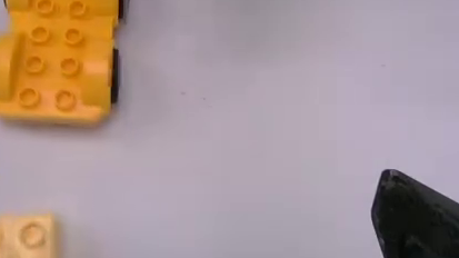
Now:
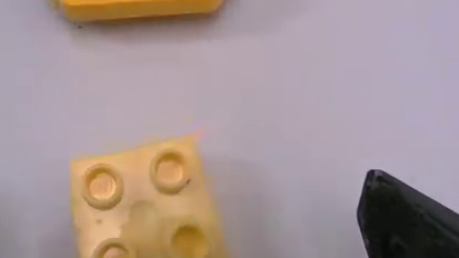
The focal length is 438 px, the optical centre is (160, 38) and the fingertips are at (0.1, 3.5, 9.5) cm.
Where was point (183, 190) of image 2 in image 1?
[38, 247]
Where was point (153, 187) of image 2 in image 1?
[19, 243]
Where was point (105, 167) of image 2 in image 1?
out of view
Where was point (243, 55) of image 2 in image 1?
[114, 156]
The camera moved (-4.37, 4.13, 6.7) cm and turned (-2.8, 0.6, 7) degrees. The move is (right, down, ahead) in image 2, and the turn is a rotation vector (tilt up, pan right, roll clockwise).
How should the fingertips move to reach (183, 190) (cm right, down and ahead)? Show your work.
Same point in image 1: (38, 247)
Lens distortion: small
With the camera's turn undone = (38, 247) rotated by (2.8, -0.6, -7) degrees = (60, 235)
Shift in x = 60 - 183 = -123 px
Pixels from centre = 60 - 160 = -100 px
Depth = (focal length * move right - pixels from centre * move ahead) / shift = (438 * (-4.37) - (-100) * 6.7) / (-123) = (-1914.06 - (-670)) / (-123) = -1244.06 / (-123) = 10.1 cm
Right of the camera = (x - centre x) * depth / focal length = (183 - 160) * 10.1 / 438 = 0.5 cm
Down from the camera = (y - centre y) * depth / focal length = (190 - 38) * 10.1 / 438 = 3.5 cm
From the fingertips = (right, down, depth) - fingertips = (0.5, 3.5, 10.1) - (0.1, 3.5, 9.5) = (0.4, 0.0, 0.6) cm
Between the fingers? maybe
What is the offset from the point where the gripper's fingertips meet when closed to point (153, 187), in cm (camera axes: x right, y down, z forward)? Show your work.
Same point in image 1: (19, 243)
Lens distortion: small
With the camera's turn undone = (19, 243) rotated by (2.8, -0.6, -7) degrees = (41, 234)
Shift in x = 41 - 153 = -112 px
Pixels from centre = 41 - 160 = -119 px
Depth = (focal length * move right - pixels from centre * move ahead) / shift = (438 * (-4.37) - (-119) * 6.7) / (-112) = (-1914.06 - (-797.3)) / (-112) = -1116.76 / (-112) = 10.0 cm
Right of the camera = (x - centre x) * depth / focal length = (153 - 160) * 10.0 / 438 = -0.2 cm
Down from the camera = (y - centre y) * depth / focal length = (187 - 38) * 10.0 / 438 = 3.4 cm
From the fingertips = (right, down, depth) - fingertips = (-0.2, 3.4, 10.0) - (0.1, 3.5, 9.5) = (-0.3, -0.1, 0.5) cm
Between the fingers? yes
